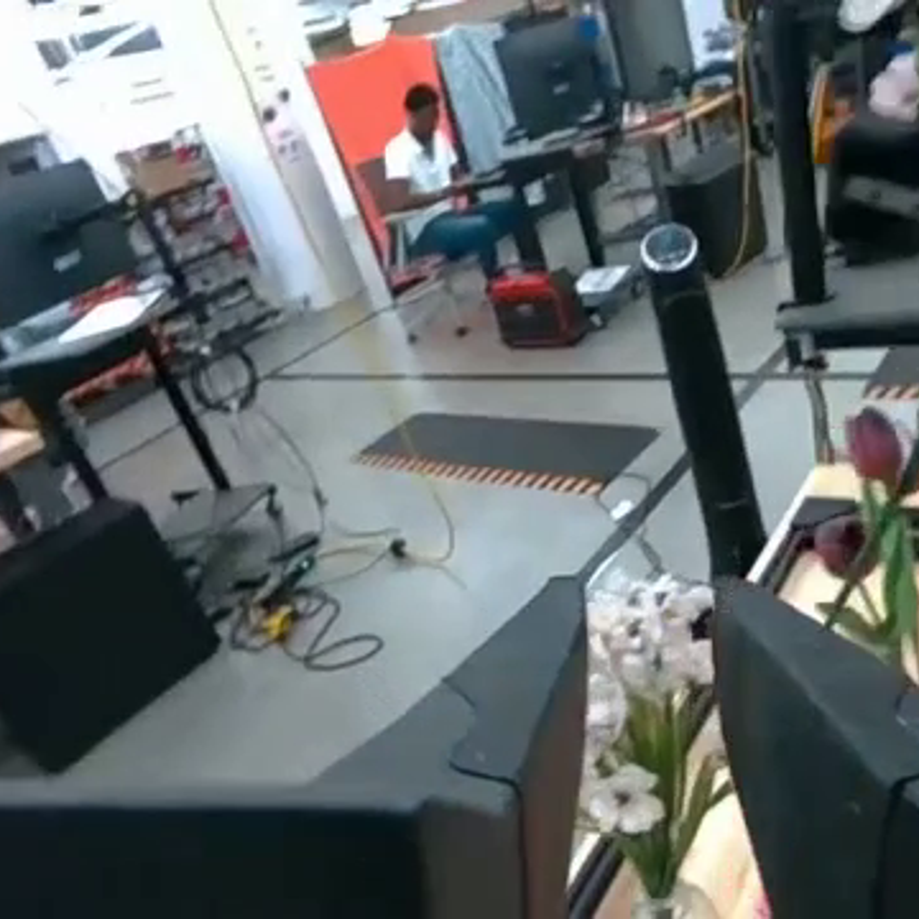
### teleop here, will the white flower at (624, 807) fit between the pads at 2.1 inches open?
yes

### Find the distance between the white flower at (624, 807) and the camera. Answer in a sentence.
Seen from the camera, the white flower at (624, 807) lies at a depth of 15.5 inches.

